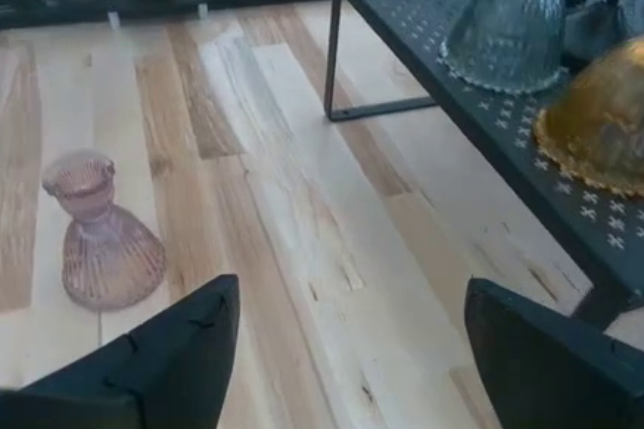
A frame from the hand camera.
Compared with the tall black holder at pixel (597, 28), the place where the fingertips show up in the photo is lower.
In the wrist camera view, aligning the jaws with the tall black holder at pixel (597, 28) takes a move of 0.16 m to the right and 0.06 m up.
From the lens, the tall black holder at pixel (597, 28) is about 0.29 m away.
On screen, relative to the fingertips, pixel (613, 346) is lower.
